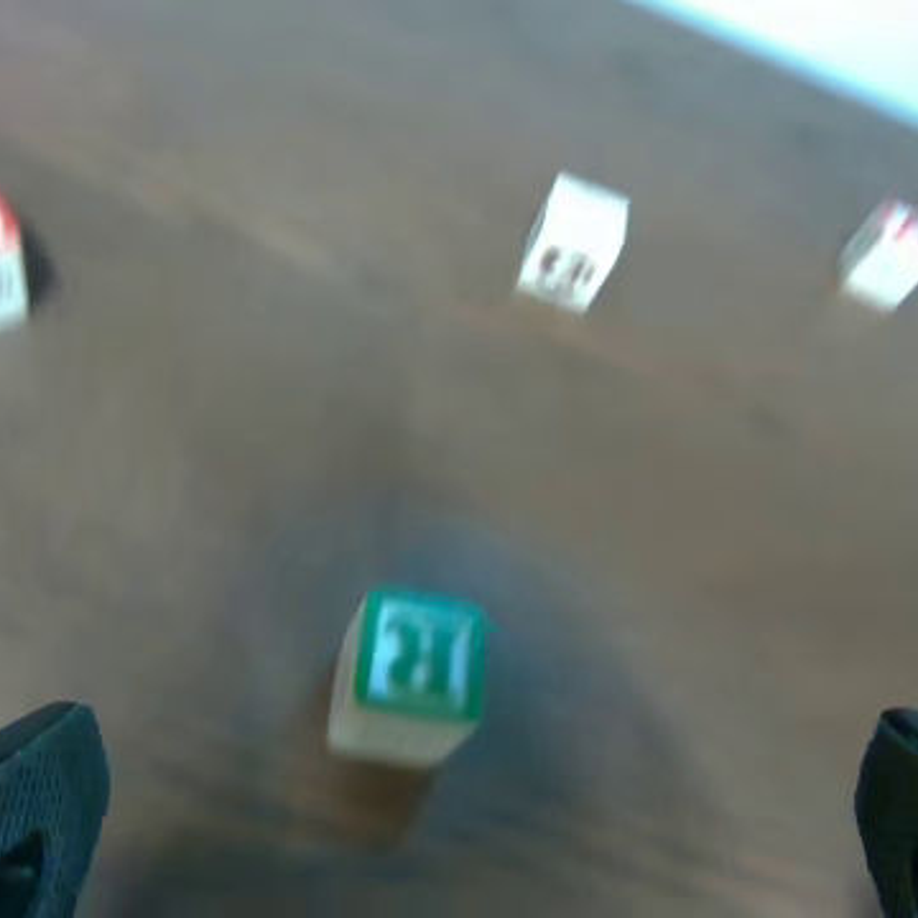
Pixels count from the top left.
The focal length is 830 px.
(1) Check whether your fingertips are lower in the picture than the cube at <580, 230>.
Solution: yes
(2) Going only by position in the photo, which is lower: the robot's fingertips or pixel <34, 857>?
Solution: pixel <34, 857>
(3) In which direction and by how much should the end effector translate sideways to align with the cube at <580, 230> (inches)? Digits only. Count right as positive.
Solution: 1.5
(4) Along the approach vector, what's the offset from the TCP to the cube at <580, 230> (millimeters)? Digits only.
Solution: 243
